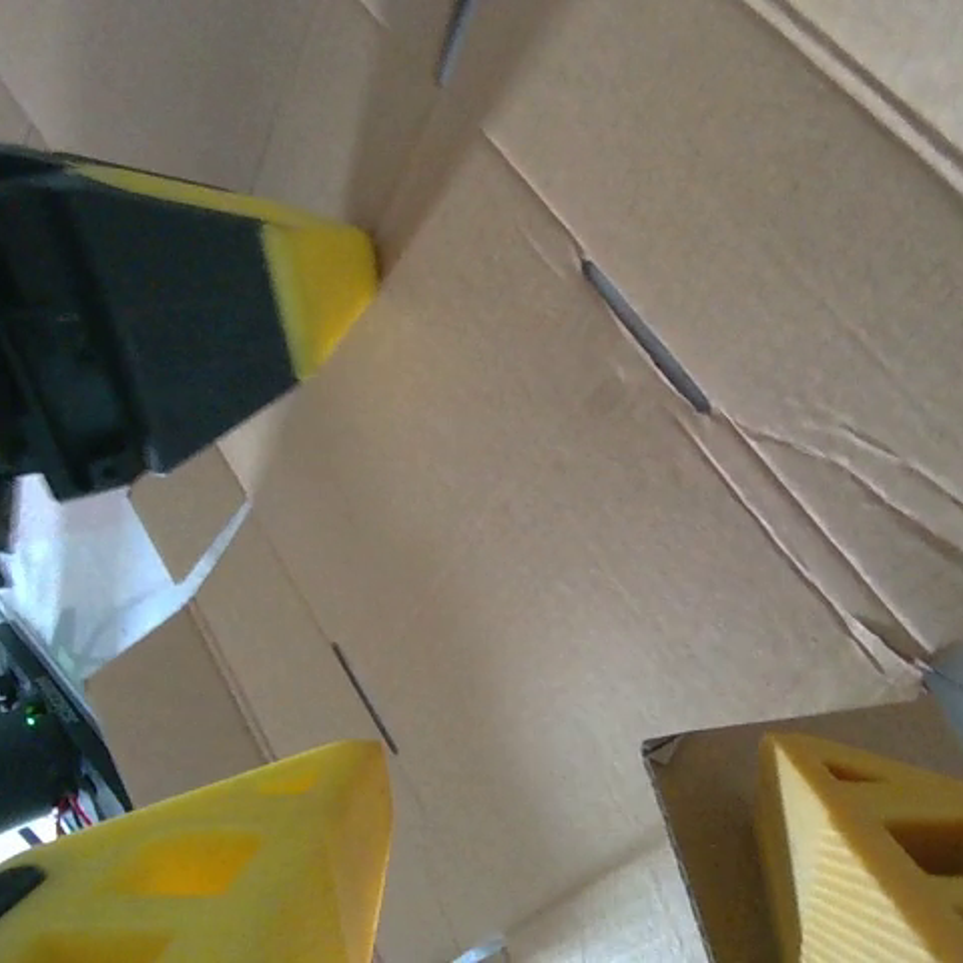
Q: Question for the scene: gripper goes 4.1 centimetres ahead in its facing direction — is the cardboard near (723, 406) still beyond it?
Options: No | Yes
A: Yes
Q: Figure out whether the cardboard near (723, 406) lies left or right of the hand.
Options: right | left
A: right
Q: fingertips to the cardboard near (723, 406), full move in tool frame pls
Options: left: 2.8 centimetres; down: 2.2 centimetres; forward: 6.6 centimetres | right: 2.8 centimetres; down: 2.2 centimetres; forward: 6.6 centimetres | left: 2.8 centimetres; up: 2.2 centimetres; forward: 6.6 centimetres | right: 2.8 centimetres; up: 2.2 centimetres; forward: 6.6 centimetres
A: right: 2.8 centimetres; up: 2.2 centimetres; forward: 6.6 centimetres
